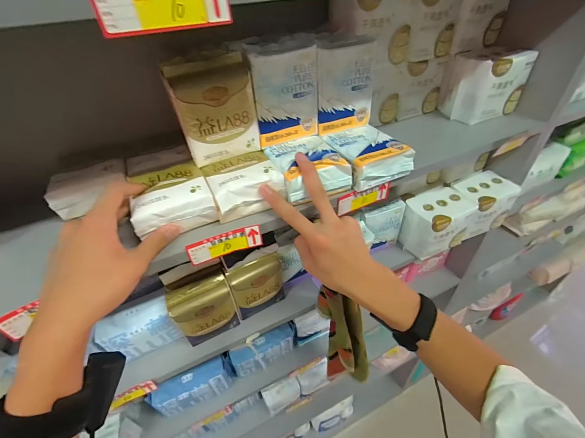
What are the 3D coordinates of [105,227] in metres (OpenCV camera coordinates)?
(-0.185, 0.008, 0.279)

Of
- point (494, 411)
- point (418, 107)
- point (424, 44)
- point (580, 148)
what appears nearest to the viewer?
point (494, 411)

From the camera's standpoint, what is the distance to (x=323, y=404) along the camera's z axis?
1.289 m

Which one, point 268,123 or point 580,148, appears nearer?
point 268,123

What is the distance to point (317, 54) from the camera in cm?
36.9

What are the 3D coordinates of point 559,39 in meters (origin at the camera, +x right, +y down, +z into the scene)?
(0.457, -0.306, 0.482)

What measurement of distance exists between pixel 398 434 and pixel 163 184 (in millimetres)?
1179

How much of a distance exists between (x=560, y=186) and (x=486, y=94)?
0.564m

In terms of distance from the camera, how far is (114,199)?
0.290m

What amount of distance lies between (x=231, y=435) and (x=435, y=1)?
110.5cm

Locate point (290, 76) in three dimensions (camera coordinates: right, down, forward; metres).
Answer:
(-0.002, -0.185, 0.367)

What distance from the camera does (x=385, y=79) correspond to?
49.2 cm

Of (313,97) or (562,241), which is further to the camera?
(562,241)

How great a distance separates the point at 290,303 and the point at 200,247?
324 millimetres

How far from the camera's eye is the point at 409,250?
0.606 meters

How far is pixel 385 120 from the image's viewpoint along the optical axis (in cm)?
55.4

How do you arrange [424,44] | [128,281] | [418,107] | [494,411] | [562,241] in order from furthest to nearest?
[562,241] > [418,107] > [424,44] > [494,411] > [128,281]

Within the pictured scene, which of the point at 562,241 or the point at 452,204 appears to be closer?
the point at 452,204

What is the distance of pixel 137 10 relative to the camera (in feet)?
0.634

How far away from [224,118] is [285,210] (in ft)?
0.442

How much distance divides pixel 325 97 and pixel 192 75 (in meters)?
0.183

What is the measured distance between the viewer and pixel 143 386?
44.2cm

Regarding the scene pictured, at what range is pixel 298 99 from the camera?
38.9cm
